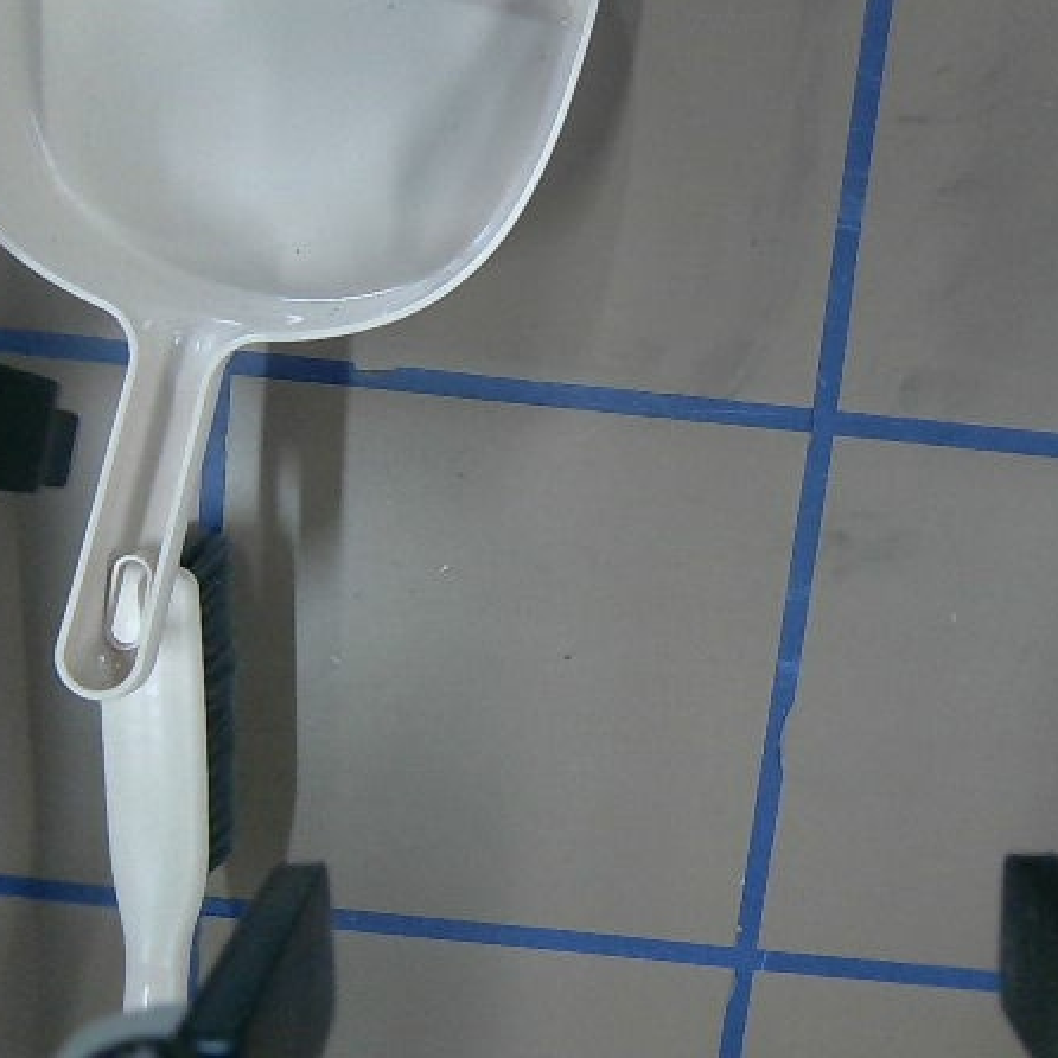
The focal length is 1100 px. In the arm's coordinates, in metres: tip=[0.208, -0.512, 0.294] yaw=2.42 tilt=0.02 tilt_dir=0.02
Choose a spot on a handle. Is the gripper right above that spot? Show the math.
Handle: pixel (131, 549)
Spot straight below the gripper: (622, 554)
Gap right in the image ≈ -0.169 m
Gap up in the image ≈ 0.018 m
Image right, in the arm's axes = (cos(yaw), sin(yaw)) = (cos(2.42), sin(2.42)) = (-0.751, 0.661)
Image up, in the arm's axes = (-sin(yaw), cos(yaw)) = (-0.661, -0.751)
Move = gap right * image right + gap up * image up = -0.169 * (-0.751, 0.661) + 0.018 * (-0.661, -0.751) = (0.115, -0.125) m
Goal = tip + move = (0.208, -0.512) + (0.115, -0.125) = (0.323, -0.637) m
Length of the move = sqrt(0.115^2 + (-0.125)^2) = 0.170 m
Lined up (within 0.02 m)? 0.170 >= 0.02, so no
